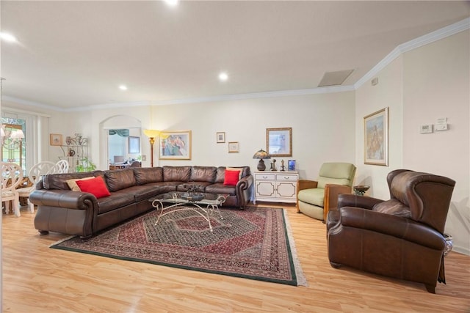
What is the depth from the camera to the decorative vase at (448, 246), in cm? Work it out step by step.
Edges: (445, 233), (445, 256)
True span across the view ≈ 20.9 cm
Span in the image = 256 - 233 = 23 px
Focal length ≈ 210 px
Depth = focal length × true span / span in the image = 210 × 20.9 / 23 = 190.8 cm
